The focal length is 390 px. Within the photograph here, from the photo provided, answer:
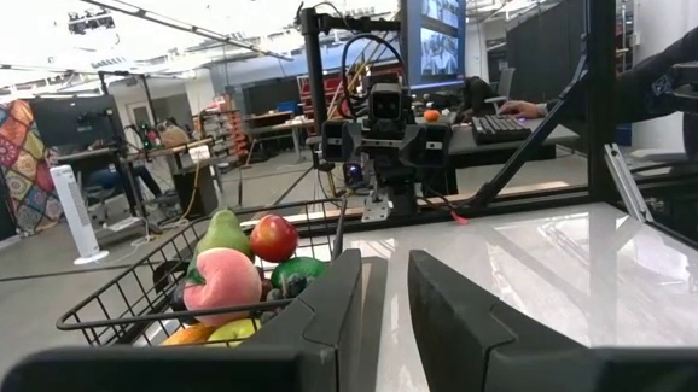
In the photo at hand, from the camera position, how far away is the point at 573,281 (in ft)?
1.258

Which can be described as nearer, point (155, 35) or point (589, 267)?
point (589, 267)

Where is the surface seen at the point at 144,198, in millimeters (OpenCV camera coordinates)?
(-2066, 24, 3930)

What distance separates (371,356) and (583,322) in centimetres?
18.6

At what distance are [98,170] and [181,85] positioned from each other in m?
1.347

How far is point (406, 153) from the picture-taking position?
20.91 inches

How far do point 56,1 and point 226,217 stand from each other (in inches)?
197.78

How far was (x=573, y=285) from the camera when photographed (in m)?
0.380

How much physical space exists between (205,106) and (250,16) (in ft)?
3.839

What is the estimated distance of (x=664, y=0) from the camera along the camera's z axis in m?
2.978

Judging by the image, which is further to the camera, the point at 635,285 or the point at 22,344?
the point at 22,344

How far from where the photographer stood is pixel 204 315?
1.158 feet

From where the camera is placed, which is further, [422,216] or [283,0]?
[283,0]

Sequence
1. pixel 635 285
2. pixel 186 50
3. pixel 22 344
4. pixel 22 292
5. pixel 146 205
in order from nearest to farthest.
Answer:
pixel 635 285, pixel 22 344, pixel 22 292, pixel 146 205, pixel 186 50

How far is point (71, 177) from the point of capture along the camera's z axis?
334.1cm

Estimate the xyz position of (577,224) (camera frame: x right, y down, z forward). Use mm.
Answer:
(283, 36, 480)

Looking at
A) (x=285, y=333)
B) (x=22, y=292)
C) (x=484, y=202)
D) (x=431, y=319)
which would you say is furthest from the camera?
(x=22, y=292)

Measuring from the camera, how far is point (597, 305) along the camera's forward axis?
0.348 metres

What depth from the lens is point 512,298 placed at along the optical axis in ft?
1.242

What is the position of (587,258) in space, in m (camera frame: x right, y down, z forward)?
(0.255, 0.067, 0.414)

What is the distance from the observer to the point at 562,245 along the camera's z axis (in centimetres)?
44.5

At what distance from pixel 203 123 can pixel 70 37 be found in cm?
164.7

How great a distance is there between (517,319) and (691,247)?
1.511 feet
